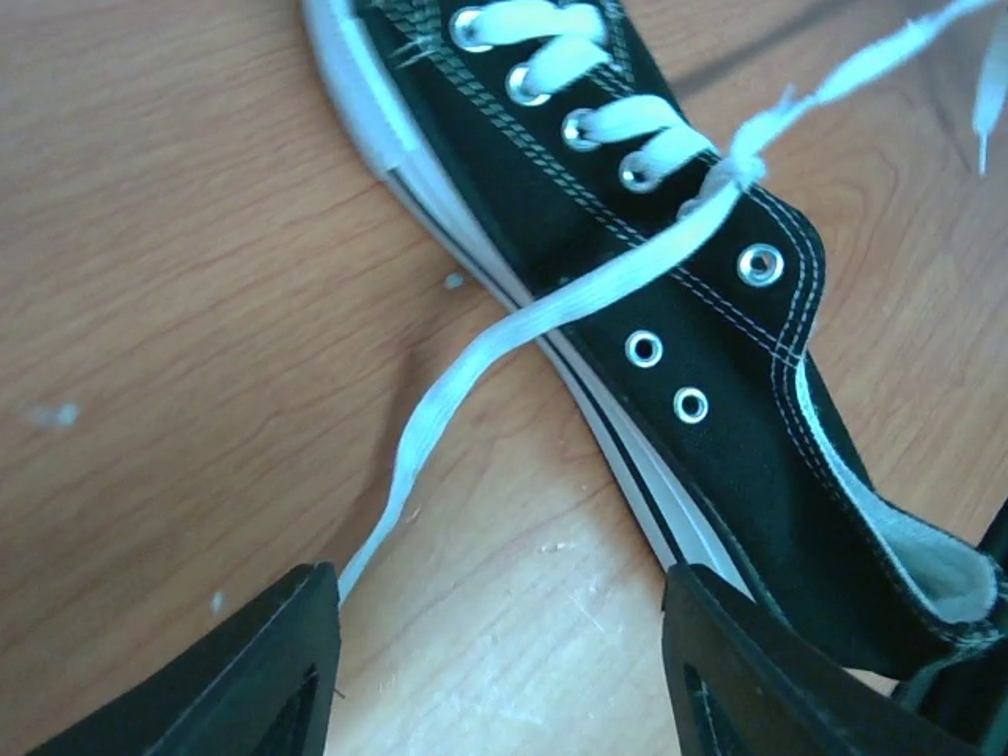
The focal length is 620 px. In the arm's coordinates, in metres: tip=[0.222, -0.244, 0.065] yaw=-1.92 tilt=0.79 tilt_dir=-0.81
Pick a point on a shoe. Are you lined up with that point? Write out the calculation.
Shoe: pixel (523, 122)
Going straight down, the gripper lands at: (405, 583)
Error right in the picture ≈ 0.013 m
Error up in the picture ≈ 0.104 m
Picture right, in the arm's axes = (cos(yaw), sin(yaw)) = (cos(-1.92), sin(-1.92)) = (-0.342, -0.940)
Picture up, in the arm's axes = (-sin(yaw), cos(yaw)) = (0.940, -0.342)
Move = error right * picture right + error up * picture up = 0.013 * (-0.342, -0.940) + 0.104 * (0.940, -0.342) = (0.093, -0.048) m
Target = tip + move = (0.222, -0.244) + (0.093, -0.048) = (0.315, -0.292) m
Length of the move = sqrt(0.093^2 + (-0.048)^2) = 0.105 m
Lined up (within 0.02 m)? 0.105 >= 0.02, so no
